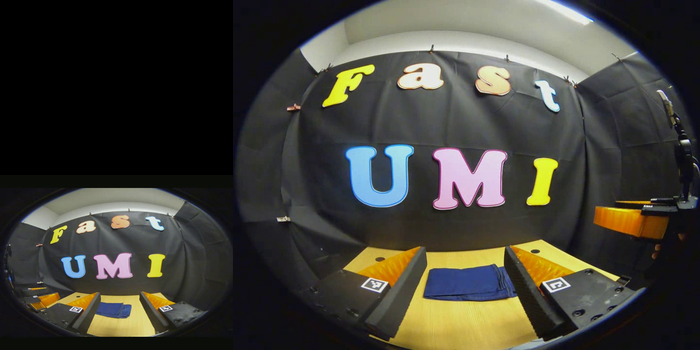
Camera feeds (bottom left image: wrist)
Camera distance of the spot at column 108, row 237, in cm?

71.1 cm

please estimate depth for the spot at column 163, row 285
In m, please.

0.711 m

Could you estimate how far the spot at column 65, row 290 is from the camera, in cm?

79.0 cm

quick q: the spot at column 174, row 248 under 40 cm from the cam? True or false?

false

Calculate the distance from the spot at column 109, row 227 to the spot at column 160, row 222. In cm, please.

57.9 cm

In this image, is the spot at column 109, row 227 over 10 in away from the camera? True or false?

true

